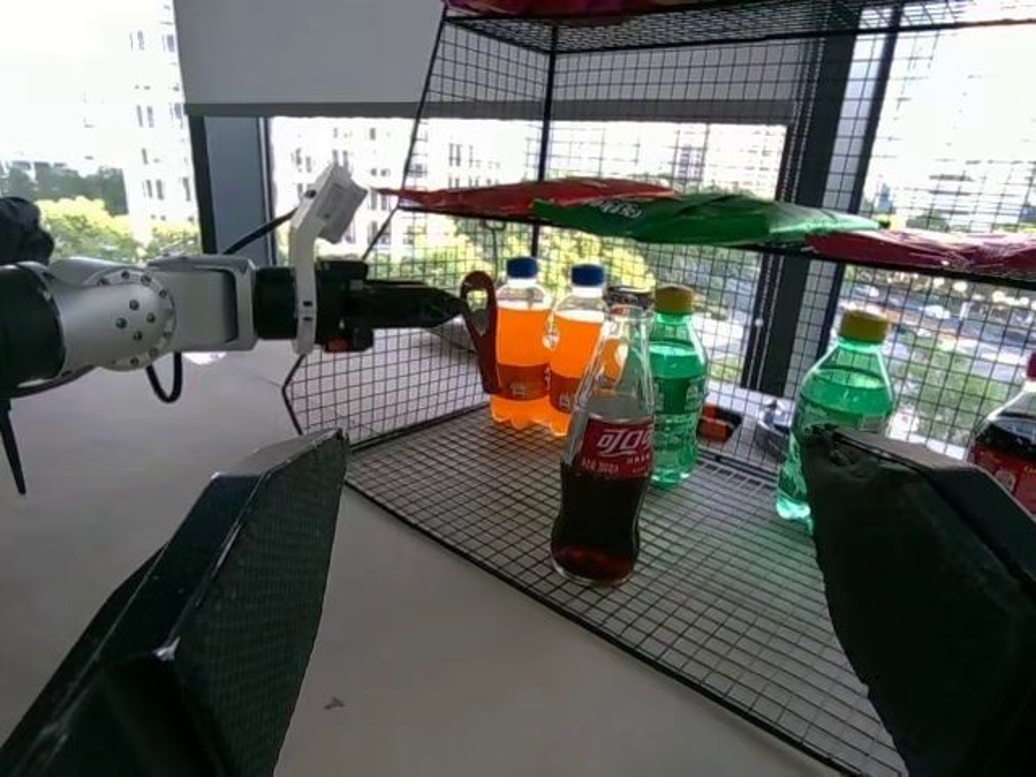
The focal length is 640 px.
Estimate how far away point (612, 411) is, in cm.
36.8
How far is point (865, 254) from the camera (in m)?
0.294
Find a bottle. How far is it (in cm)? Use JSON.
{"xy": [677, 355], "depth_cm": 47.9}
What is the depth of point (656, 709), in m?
0.310
